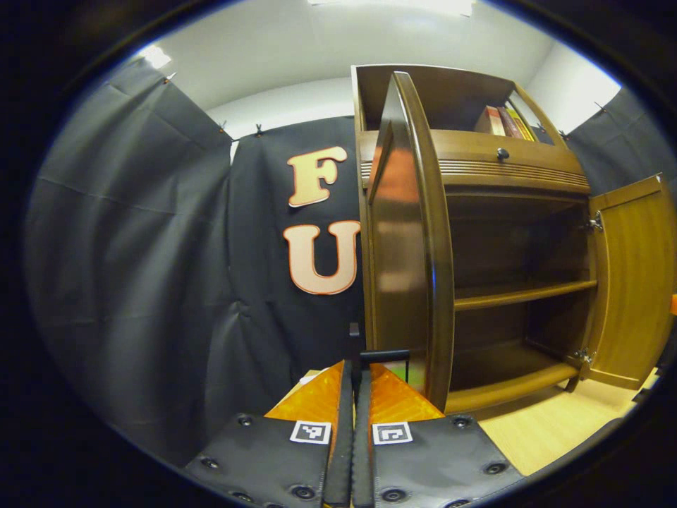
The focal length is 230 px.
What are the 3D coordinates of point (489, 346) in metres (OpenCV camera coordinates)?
(0.507, 0.362, 0.583)

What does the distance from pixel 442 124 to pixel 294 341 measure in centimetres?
119.2

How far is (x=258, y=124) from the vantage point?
43.02 inches

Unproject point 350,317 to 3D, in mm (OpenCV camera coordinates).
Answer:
(43, 278, 844)

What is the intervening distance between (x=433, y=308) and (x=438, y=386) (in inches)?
2.06

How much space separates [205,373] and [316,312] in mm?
537

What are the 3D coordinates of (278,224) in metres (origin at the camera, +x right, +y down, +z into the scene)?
(-0.253, -0.144, 0.925)

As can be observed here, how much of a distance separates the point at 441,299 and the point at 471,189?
315 mm

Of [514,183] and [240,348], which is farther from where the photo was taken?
[240,348]

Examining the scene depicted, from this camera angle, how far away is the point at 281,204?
3.059ft

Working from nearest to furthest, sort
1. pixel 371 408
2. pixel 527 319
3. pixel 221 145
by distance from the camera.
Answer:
pixel 371 408 < pixel 527 319 < pixel 221 145

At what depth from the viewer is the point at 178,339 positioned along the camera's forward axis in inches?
21.97

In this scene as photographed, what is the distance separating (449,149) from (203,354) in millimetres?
988

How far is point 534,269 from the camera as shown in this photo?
1.807 feet

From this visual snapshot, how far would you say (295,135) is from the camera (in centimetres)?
99.8

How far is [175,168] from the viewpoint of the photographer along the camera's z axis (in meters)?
0.653

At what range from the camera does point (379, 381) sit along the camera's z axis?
0.098 meters

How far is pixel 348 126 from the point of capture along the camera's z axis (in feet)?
3.162

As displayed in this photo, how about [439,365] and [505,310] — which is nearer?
[439,365]

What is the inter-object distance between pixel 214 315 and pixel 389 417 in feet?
2.875

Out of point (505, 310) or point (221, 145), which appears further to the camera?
point (221, 145)

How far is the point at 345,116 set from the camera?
97.6 cm

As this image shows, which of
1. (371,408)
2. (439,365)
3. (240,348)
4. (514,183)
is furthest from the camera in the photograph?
(240,348)
